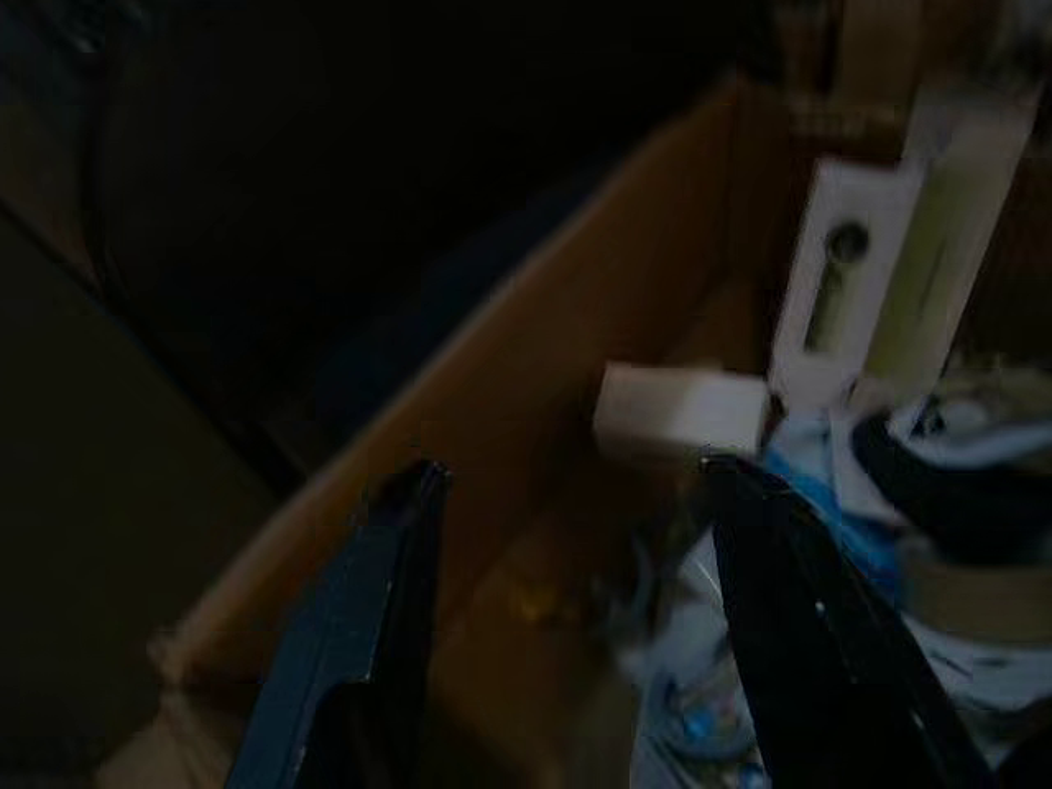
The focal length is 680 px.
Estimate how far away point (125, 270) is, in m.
0.311
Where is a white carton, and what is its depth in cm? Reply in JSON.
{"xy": [682, 413], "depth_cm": 36.3}
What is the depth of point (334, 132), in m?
0.329
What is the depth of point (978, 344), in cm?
38.5
